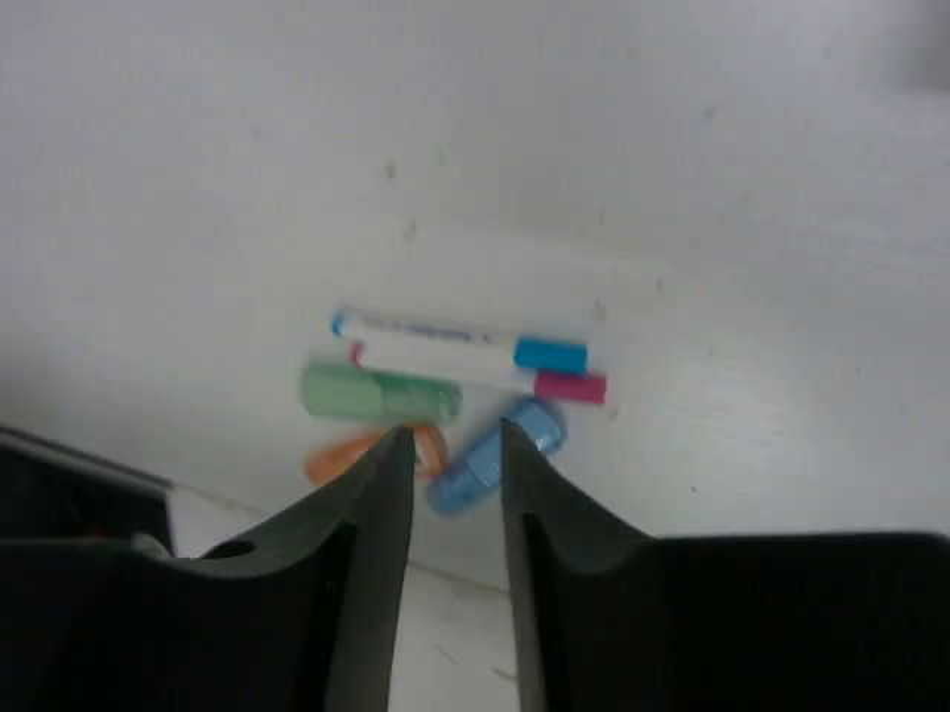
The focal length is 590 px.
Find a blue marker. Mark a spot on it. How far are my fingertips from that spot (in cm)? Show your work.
Where the fingertips would meet: at (457, 436), depth ≈ 14.9 cm
Blue marker: at (472, 344), depth ≈ 25.8 cm
Ahead = object depth − fingertip depth = 25.8 − 14.9 = 10.9 cm
Right of the fingertips ≈ 0.3 cm
Down from the fingertips ≈ -2.6 cm
Distance = √(ahead² + right² + down²) = √(10.9² + 0.3² + (-2.6)²) = 11.2 cm
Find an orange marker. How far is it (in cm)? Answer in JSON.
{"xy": [328, 463], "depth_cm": 30.7}
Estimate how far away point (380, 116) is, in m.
0.246
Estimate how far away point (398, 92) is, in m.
0.241
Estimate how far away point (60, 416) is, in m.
0.386
